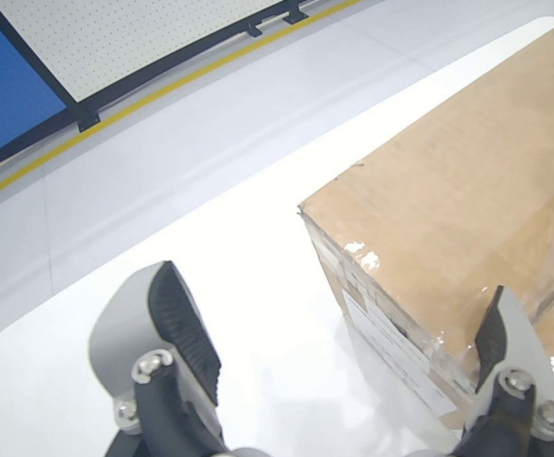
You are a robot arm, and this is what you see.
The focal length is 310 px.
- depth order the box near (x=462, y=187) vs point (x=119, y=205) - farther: point (x=119, y=205)
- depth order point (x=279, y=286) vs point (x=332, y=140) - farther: point (x=332, y=140)
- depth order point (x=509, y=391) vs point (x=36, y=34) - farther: point (x=36, y=34)
